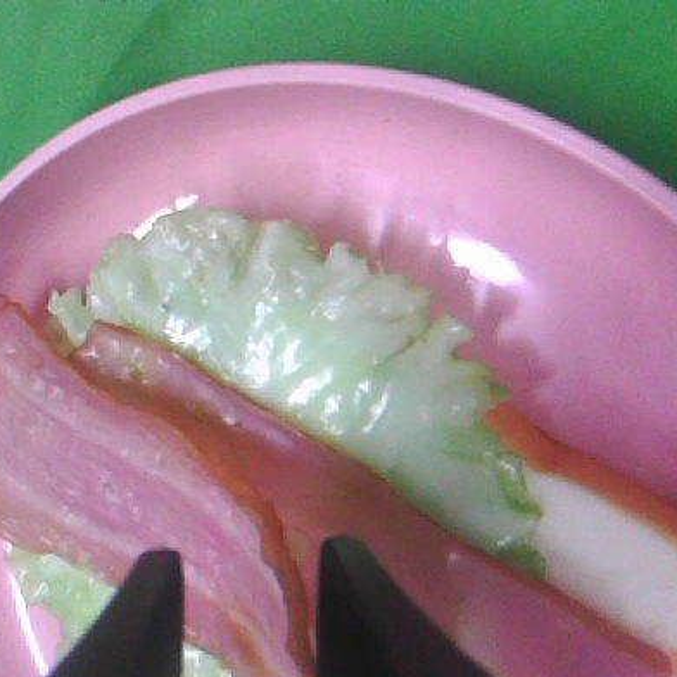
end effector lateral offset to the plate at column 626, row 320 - 3 in to the right
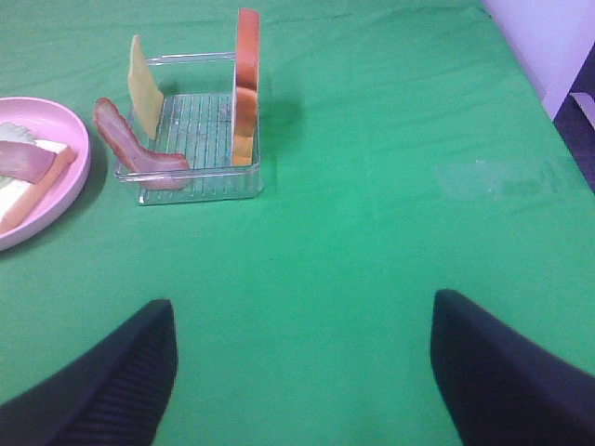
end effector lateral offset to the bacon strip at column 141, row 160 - 6 in to the left
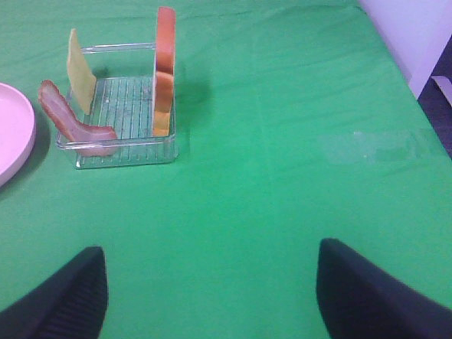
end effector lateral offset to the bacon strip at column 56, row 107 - 6 in to the left
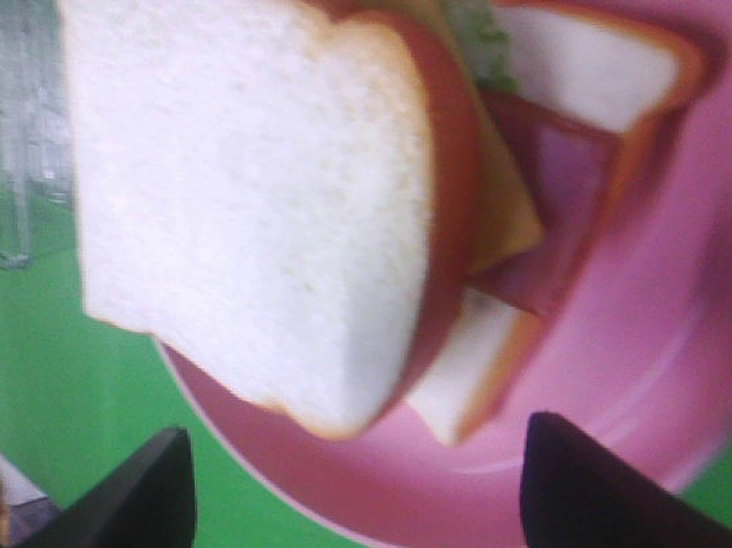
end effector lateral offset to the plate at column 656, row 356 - 3 in to the right
